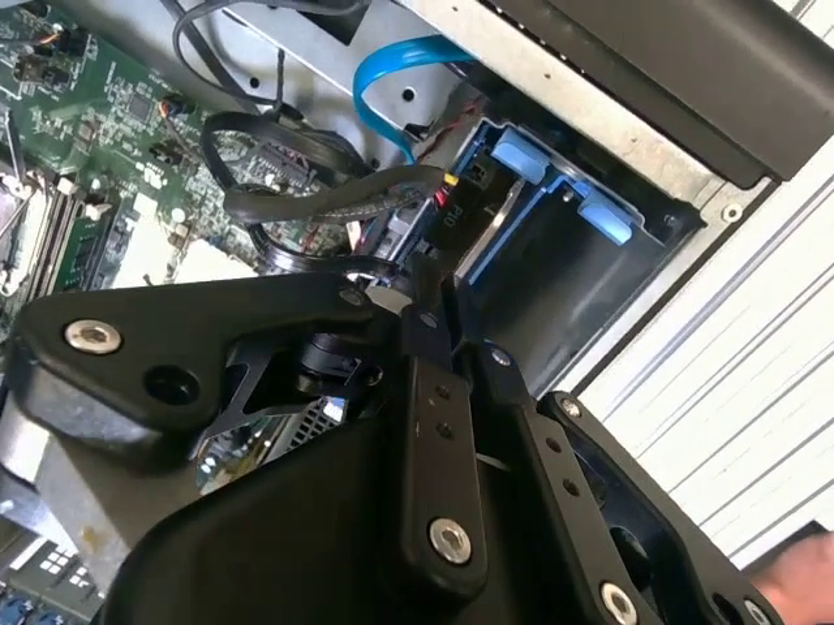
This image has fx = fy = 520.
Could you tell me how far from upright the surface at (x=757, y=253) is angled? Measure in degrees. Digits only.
90
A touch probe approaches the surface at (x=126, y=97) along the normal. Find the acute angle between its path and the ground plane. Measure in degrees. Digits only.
87
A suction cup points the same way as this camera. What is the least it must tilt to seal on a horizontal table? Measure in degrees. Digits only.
24
